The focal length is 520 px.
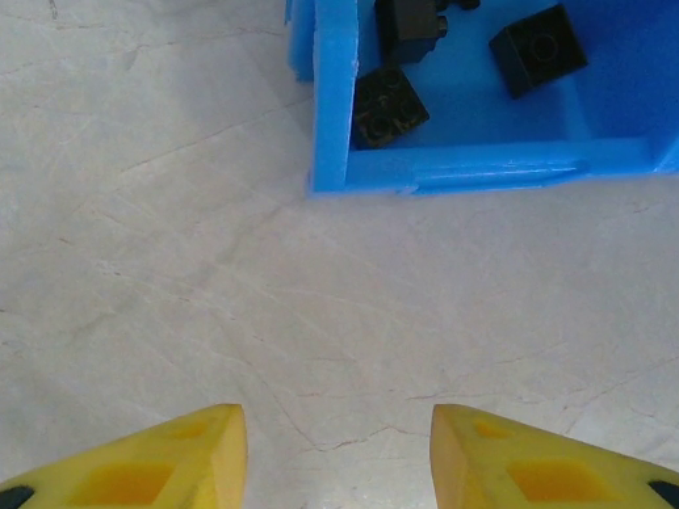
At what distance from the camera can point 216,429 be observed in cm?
7.9

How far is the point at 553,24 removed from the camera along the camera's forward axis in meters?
0.237

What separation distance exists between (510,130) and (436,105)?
1.55 inches

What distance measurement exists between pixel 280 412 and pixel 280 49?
0.173 m

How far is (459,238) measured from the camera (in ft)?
0.842

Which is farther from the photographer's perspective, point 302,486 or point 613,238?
point 613,238

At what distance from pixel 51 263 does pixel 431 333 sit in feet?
0.590

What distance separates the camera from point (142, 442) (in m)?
0.075

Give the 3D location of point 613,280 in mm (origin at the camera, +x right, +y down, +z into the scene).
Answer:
(143, 13, 269)

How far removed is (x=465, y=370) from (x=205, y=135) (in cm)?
17.0

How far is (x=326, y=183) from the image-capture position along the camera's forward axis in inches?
7.45

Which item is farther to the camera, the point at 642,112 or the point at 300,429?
the point at 300,429

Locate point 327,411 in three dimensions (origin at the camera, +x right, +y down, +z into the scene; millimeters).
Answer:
(-6, 74, 247)

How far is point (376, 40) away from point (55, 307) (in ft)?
0.639

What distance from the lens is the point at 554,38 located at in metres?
0.237

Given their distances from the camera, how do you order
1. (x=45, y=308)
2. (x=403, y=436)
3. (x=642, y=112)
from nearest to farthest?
(x=642, y=112), (x=45, y=308), (x=403, y=436)

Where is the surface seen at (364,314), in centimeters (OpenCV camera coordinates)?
(1.2, 2.9, 25.0)

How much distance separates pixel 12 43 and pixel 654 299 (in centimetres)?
33.9

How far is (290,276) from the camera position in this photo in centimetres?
24.5

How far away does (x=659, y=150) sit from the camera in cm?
20.3

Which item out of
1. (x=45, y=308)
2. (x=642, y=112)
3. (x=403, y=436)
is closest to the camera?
(x=642, y=112)

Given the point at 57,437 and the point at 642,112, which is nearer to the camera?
the point at 642,112

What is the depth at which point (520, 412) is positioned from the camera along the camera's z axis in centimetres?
26.1
